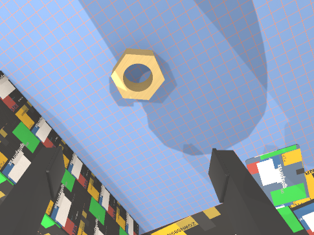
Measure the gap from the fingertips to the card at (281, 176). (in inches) 9.2 in, roughly.
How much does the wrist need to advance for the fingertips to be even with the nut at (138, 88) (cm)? It's 11.0 cm.
